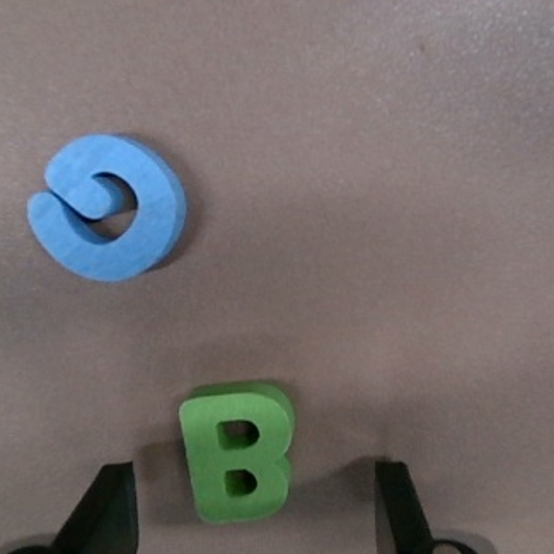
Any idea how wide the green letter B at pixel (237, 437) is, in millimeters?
23 millimetres
